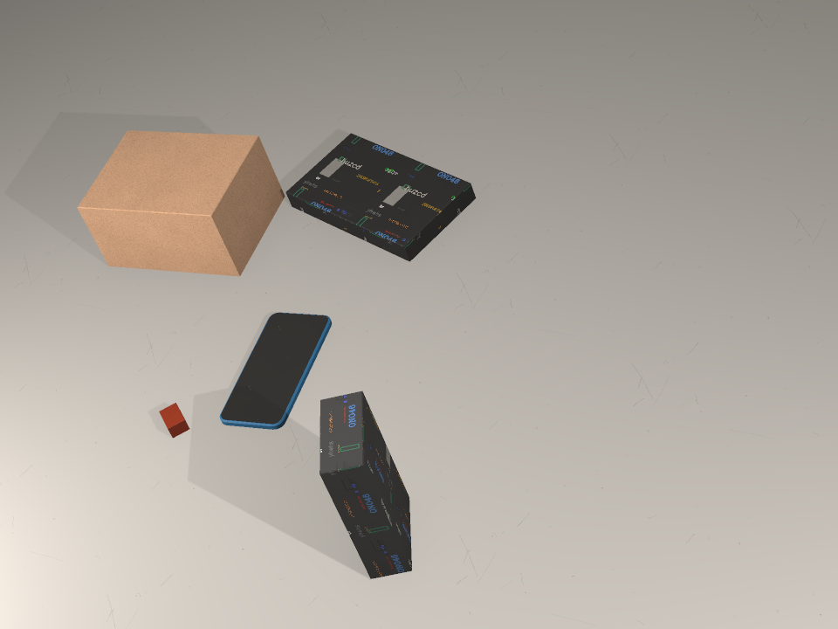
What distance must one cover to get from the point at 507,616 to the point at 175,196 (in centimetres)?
66.1

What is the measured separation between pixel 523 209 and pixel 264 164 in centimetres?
30.4

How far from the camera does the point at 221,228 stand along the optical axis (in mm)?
2053

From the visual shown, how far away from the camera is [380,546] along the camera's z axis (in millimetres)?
1713

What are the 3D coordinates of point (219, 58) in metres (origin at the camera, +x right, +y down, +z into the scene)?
(-0.255, -0.326, 2.404)

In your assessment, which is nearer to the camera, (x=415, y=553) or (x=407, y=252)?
(x=415, y=553)

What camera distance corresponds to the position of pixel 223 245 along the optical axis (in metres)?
2.065

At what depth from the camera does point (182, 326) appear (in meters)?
2.066

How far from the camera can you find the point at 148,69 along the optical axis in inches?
95.72

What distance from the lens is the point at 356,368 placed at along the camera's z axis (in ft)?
6.384

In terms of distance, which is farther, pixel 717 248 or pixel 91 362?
pixel 91 362

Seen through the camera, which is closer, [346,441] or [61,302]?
[346,441]

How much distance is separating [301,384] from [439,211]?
0.832ft

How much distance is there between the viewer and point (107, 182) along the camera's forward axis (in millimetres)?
2125

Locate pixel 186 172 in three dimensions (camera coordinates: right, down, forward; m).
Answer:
(-0.260, -0.158, 2.097)

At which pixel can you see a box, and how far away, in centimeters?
(365, 485), 165.3 centimeters

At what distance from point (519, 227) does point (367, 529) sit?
46.5cm

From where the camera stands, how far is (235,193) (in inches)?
81.63
